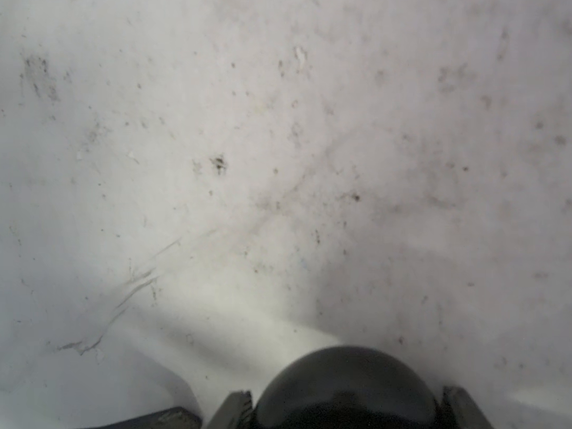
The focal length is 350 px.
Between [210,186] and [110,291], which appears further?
[110,291]

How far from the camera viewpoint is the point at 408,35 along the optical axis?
0.245 feet

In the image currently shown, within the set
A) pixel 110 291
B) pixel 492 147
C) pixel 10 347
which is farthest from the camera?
pixel 10 347

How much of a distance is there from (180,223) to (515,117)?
11.1 cm

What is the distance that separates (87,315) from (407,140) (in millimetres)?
181

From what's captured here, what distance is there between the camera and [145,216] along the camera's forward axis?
0.480 ft

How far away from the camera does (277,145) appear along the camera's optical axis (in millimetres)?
103

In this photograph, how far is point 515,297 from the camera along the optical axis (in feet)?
0.247

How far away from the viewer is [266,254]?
116 millimetres

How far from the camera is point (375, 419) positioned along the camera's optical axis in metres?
0.075

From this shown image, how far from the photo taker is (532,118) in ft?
0.212

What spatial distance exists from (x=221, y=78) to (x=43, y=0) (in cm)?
8.9

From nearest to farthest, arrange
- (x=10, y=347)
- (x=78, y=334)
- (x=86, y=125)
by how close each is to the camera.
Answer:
(x=86, y=125) < (x=78, y=334) < (x=10, y=347)

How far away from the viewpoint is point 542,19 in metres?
0.060

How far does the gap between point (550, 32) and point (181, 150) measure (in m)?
0.107

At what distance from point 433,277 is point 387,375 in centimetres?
2.5

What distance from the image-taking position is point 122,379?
0.633 ft

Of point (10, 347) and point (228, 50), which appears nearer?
point (228, 50)

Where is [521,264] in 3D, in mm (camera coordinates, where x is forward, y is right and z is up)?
(73, 53, -11)

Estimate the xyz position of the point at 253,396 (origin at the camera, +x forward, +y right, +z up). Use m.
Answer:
(0.138, -0.011, -0.063)

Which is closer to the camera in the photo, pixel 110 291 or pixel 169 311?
pixel 169 311

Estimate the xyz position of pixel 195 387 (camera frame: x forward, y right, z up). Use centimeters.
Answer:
(15.9, -3.6, -6.8)
